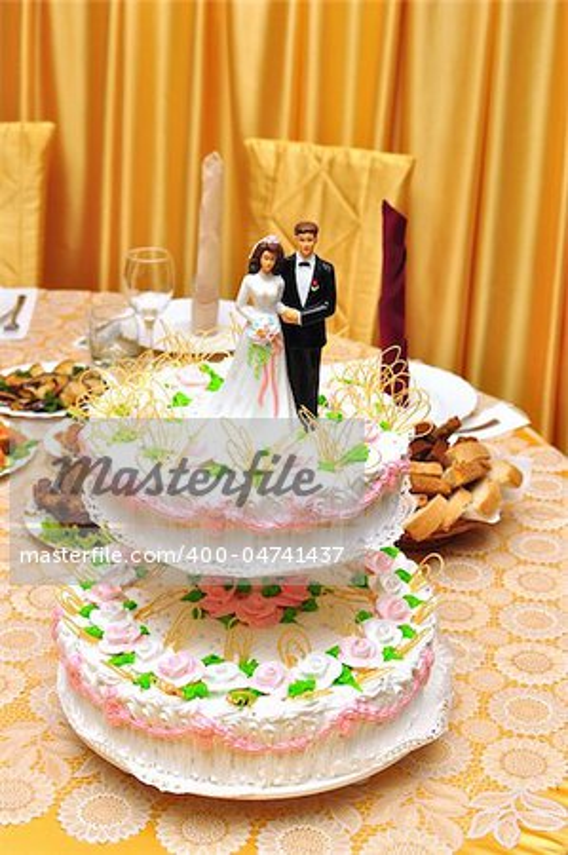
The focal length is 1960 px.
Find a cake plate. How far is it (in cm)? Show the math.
Position in the image: (365, 766)
Edges: (95, 751), (445, 728)
Apparent size = √((445 − 95)² + (751 − 728)²) = 351 px
Actual size ≈ 28.8 cm
Distance = focal length × actual size / apparent size = 1960 × 28.8 / 351 = 160.8 cm
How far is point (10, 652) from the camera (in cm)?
177.6
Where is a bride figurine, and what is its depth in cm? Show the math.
Position in the image: (259, 344)
Edges: (255, 417), (266, 236)
Apparent size = √((266 − 255)² + (417 − 236)²) = 181 px
Actual size ≈ 14.6 cm
Distance = focal length × actual size / apparent size = 1960 × 14.6 / 181 = 158.1 cm
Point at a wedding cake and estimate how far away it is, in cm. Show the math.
Position in the image: (251, 616)
Edges: (190, 369), (301, 791)
Apparent size = √((301 − 190)² + (791 − 369)²) = 436 px
Actual size ≈ 35.5 cm
Distance = focal length × actual size / apparent size = 1960 × 35.5 / 436 = 159.6 cm
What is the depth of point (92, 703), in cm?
160.9
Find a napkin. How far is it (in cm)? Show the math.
Position in the image: (394, 295)
Edges: (384, 200), (396, 392)
Apparent size = √((396 − 384)² + (392 − 200)²) = 192 px
Actual size ≈ 19.7 cm
Distance = focal length × actual size / apparent size = 1960 × 19.7 / 192 = 201.1 cm
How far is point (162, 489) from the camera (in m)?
1.558
